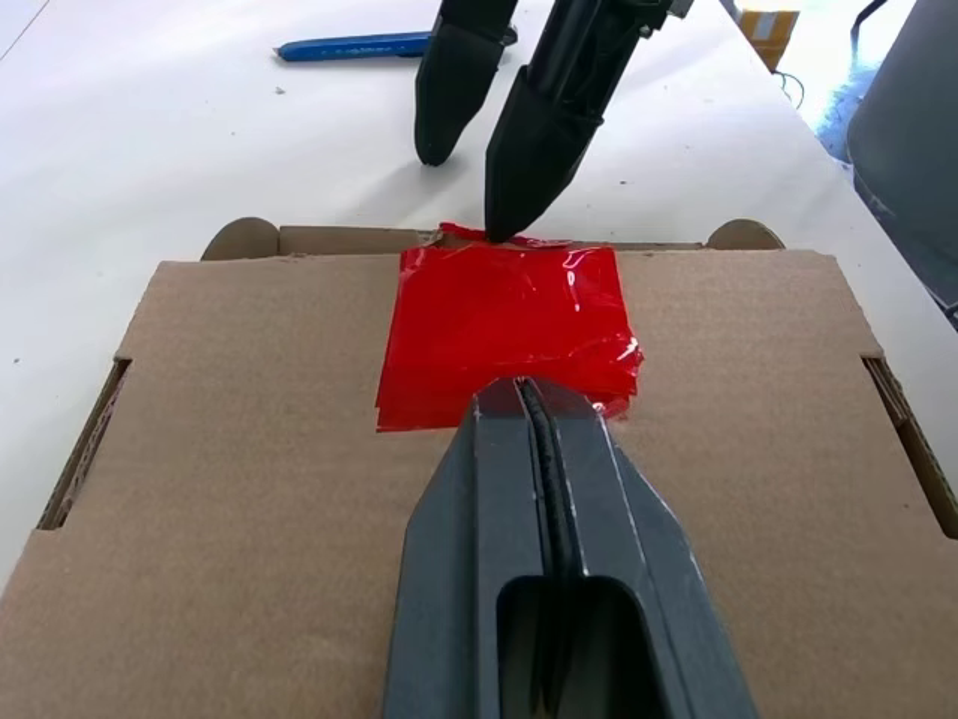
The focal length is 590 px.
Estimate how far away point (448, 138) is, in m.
0.239
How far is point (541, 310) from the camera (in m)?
0.114
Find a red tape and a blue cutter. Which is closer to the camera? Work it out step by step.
Red tape: pixel (502, 307), depth ≈ 11.6 cm
Blue cutter: pixel (392, 45), depth ≈ 32.2 cm
Comparison: 11.6 < 32.2
Closer: red tape
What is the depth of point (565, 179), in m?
0.175
